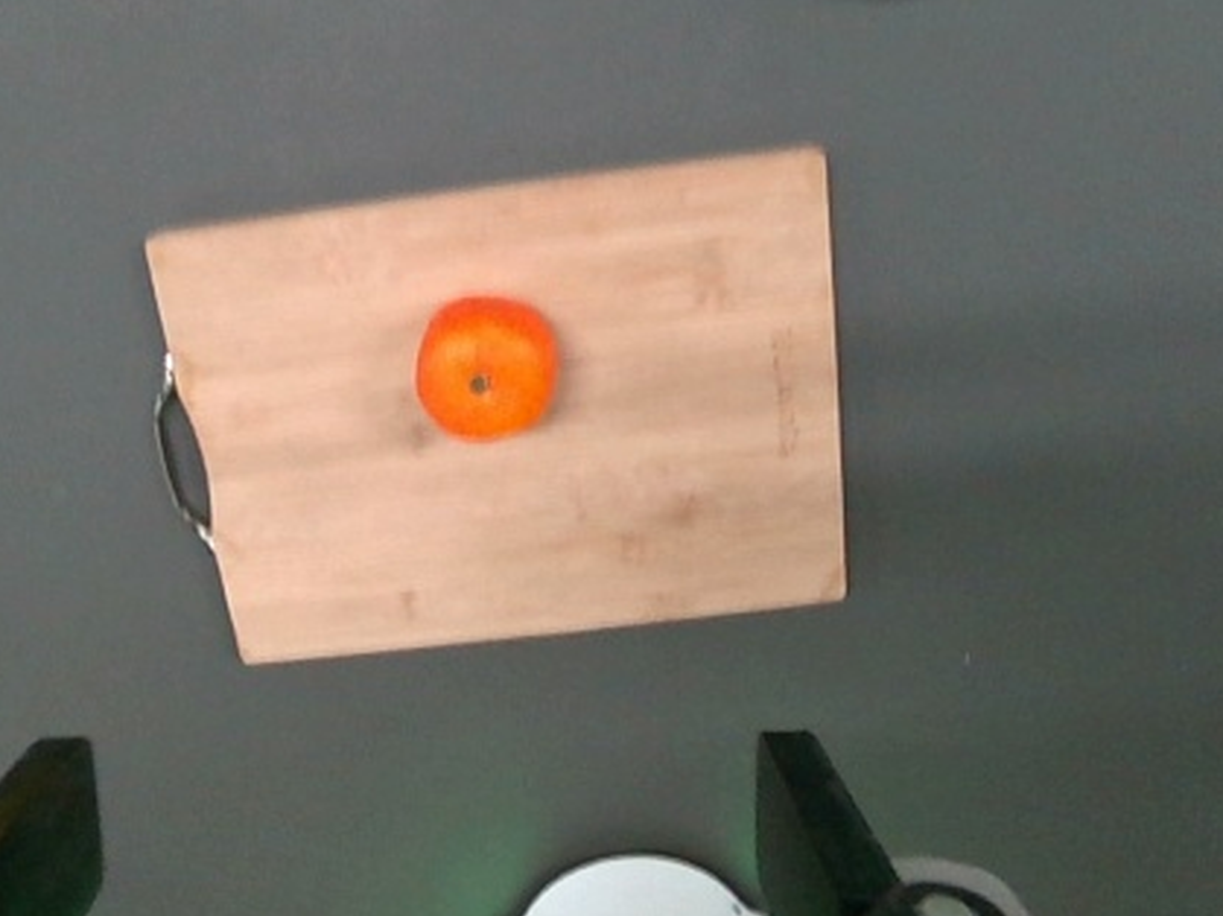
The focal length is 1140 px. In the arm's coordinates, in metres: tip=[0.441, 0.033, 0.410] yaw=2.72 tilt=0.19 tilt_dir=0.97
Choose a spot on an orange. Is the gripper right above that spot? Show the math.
Orange: pixel (488, 369)
Where the gripper would land: (508, 281)
Offset right in the picture ~ -0.008 m
Offset up in the picture ~ -0.029 m
Picture right, in the arm's axes = (cos(yaw), sin(yaw)) = (cos(2.72), sin(2.72)) = (-0.912, 0.409)
Picture up, in the arm's axes = (-sin(yaw), cos(yaw)) = (-0.409, -0.912)
Move = offset right * picture right + offset up * picture up = -0.008 * (-0.912, 0.409) + (-0.029) * (-0.409, -0.912) = (0.019, 0.023) m
New position = tip + move = (0.441, 0.033) + (0.019, 0.023) = (0.460, 0.056) m
Distance to move = sqrt(0.019**2 + 0.023**2) = 0.030 m
Lined up (within 0.02 m)? 0.030 >= 0.02, so no
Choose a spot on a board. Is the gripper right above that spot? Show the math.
Board: pixel (669, 514)
Where the gripper would land: (508, 281)
Offset right in the picture ~ 0.082 m
Offset up in the picture ~ -0.126 m
Picture right, in the arm's axes = (cos(yaw), sin(yaw)) = (cos(2.72), sin(2.72)) = (-0.912, 0.409)
Picture up, in the arm's axes = (-sin(yaw), cos(yaw)) = (-0.409, -0.912)
Move = offset right * picture right + offset up * picture up = 0.082 * (-0.912, 0.409) + (-0.126) * (-0.409, -0.912) = (-0.023, 0.148) m
New position = tip + move = (0.441, 0.033) + (-0.023, 0.148) = (0.418, 0.181) m
Distance to move = sqrt((-0.023)**2 + 0.148**2) = 0.150 m
Lined up (within 0.02 m)? 0.150 >= 0.02, so no
